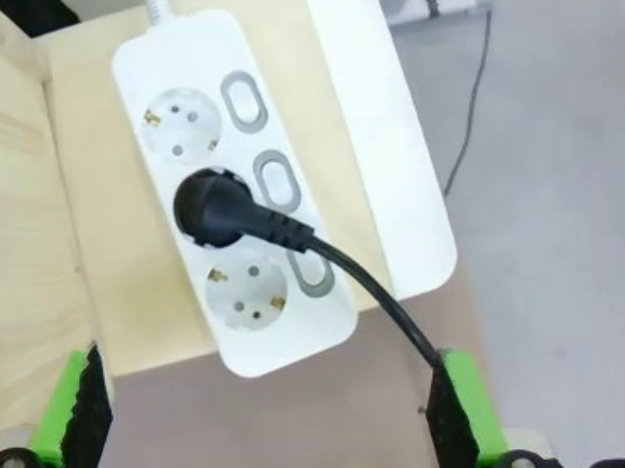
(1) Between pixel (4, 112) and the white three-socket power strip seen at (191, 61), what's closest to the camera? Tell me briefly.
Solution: Pixel (4, 112) is nearer.
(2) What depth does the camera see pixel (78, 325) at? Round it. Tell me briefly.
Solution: Depth: 11 inches.
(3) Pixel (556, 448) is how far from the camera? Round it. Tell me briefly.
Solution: The camera is 54 inches from pixel (556, 448).
